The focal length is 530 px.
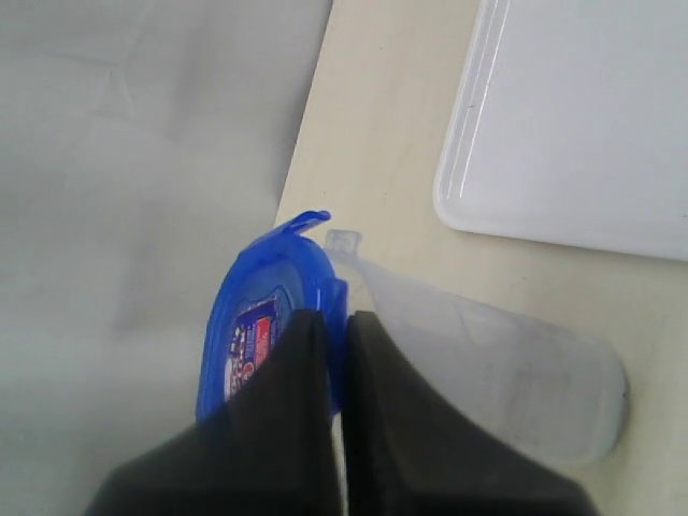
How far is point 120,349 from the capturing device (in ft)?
1.580

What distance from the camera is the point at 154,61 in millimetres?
470

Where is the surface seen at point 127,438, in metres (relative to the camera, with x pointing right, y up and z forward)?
(-0.199, -0.189, 0.495)

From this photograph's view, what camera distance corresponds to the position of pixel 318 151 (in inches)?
19.87

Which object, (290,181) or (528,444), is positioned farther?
(290,181)

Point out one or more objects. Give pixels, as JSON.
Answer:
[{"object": "tall clear plastic container", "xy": [505, 376]}]

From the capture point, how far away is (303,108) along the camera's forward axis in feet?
1.820

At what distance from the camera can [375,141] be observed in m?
0.437

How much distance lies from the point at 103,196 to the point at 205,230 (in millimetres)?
95

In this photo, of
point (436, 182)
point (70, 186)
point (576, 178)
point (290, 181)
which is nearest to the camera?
point (576, 178)

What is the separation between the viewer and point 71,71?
43.6 centimetres

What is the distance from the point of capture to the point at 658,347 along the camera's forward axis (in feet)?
0.790

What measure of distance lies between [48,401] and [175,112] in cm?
27.2

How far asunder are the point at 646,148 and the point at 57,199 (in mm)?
422

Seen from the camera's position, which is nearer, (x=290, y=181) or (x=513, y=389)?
(x=513, y=389)

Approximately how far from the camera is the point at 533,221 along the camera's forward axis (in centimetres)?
30.2

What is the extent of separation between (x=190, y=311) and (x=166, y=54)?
238mm

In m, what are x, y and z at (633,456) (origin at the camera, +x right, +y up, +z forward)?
(0.131, -0.100, 0.240)
